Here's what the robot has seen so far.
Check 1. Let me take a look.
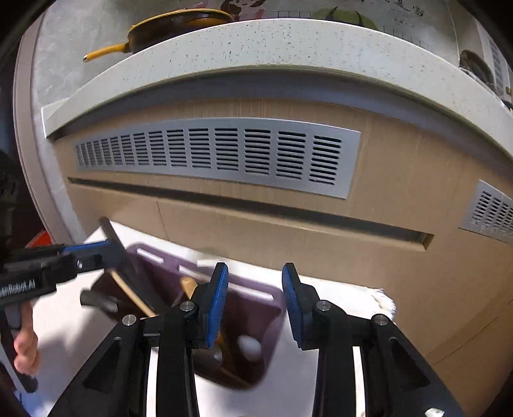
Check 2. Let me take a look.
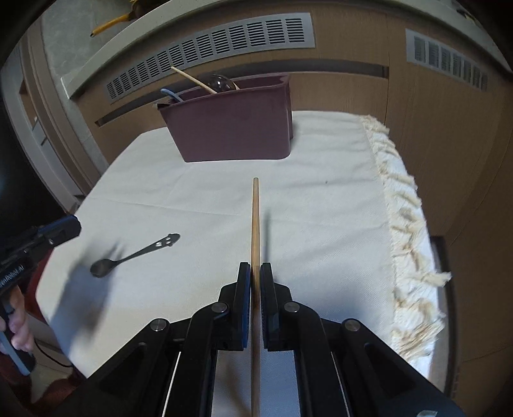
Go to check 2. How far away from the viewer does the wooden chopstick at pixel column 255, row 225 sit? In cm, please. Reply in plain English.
I'd estimate 16cm.
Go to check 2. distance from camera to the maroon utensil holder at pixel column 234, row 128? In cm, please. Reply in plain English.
Depth: 24cm.
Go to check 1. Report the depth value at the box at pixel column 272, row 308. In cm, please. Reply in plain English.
15cm, roughly.
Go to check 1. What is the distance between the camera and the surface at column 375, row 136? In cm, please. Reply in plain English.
The surface at column 375, row 136 sits about 16cm away.
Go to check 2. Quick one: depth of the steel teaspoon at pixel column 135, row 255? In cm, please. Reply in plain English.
Roughly 20cm.
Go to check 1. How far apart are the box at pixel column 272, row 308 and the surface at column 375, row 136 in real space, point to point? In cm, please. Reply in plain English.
Straight line: 19cm.
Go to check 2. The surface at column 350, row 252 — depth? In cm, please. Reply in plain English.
15cm or so.
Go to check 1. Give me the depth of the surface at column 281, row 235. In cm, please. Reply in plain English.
It's 27cm away.
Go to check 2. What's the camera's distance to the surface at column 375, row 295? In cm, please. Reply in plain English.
Roughly 12cm from the viewpoint.
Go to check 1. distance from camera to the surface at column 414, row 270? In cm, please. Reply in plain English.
The camera is 23cm from the surface at column 414, row 270.
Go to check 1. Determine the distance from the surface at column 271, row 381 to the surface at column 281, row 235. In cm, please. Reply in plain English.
My estimate is 19cm.
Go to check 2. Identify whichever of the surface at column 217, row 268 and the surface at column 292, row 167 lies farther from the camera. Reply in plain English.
Probably the surface at column 292, row 167.
